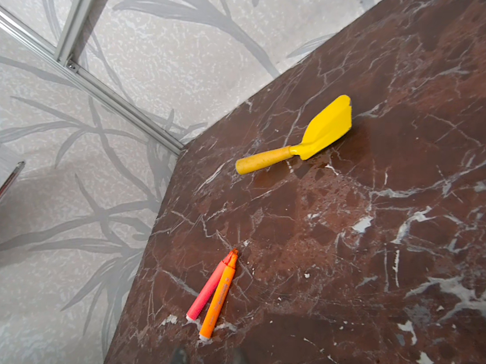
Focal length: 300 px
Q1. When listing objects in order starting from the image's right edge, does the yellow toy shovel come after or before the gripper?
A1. before

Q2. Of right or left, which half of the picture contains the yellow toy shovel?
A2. right

